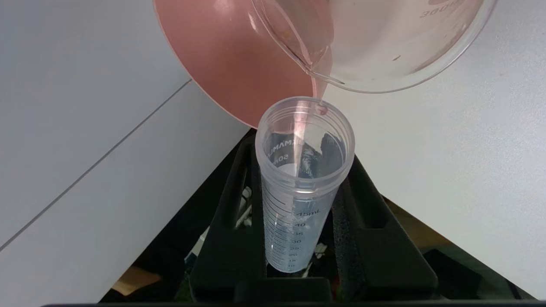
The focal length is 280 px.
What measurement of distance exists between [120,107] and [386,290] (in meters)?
0.355

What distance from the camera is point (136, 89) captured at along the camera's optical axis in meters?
0.341

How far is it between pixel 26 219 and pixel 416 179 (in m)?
0.439

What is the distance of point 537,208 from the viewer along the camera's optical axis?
0.238 metres

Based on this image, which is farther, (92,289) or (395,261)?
(92,289)

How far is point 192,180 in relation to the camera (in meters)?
0.662

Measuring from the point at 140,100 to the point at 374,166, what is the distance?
0.306 meters

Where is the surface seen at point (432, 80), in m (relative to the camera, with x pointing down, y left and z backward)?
(-0.055, -0.121, -0.209)

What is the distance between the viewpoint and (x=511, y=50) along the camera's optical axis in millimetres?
165

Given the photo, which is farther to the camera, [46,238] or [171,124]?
[171,124]

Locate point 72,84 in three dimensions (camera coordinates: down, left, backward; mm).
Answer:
(-66, 193, -265)

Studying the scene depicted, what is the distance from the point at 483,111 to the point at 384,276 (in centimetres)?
19.7

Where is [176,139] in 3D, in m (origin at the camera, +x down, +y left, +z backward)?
(-0.025, 0.171, -0.491)

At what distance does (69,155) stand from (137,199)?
0.643 ft

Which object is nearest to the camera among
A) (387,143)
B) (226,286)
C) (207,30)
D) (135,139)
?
(226,286)

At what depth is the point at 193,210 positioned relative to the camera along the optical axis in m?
0.752

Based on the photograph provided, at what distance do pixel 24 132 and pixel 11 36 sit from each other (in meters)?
0.091

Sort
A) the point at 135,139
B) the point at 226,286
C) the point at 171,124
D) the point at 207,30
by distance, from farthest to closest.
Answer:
the point at 171,124 > the point at 135,139 > the point at 207,30 > the point at 226,286

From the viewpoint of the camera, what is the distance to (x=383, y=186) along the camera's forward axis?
1.166 ft

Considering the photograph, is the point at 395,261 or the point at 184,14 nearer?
the point at 395,261

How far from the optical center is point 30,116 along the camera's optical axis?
249mm

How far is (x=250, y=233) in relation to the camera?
3.06 inches

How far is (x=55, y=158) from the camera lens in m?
0.298
